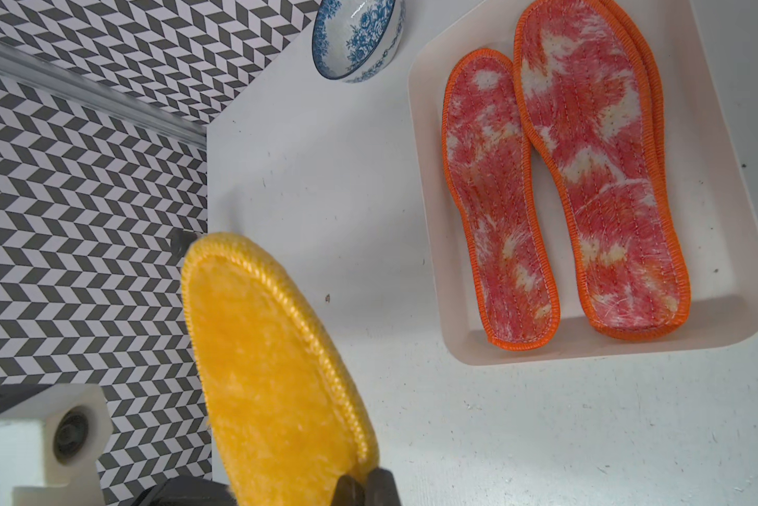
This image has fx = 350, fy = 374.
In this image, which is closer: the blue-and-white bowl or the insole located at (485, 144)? The insole.
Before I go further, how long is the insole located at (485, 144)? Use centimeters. About 24.4 cm.
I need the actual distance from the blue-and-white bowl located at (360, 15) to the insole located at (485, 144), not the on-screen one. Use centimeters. About 23.3 cm.
